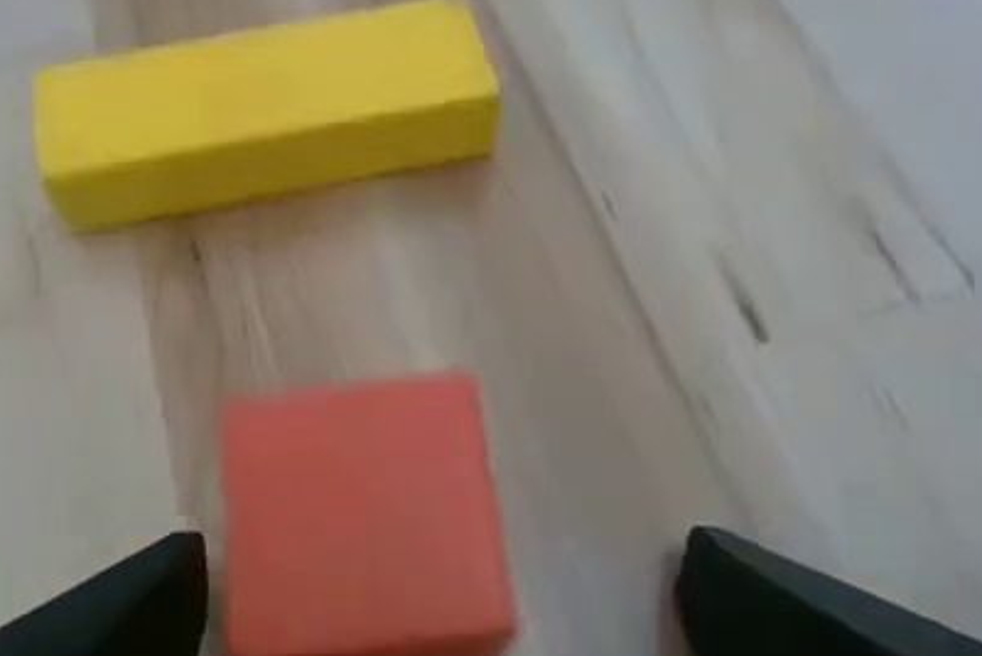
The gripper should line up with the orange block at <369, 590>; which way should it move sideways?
Left.
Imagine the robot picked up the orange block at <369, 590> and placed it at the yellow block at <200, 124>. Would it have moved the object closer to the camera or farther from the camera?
Farther.
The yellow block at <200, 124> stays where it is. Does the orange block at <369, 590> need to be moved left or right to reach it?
Left.
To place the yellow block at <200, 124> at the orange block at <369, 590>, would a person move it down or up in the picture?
Down.
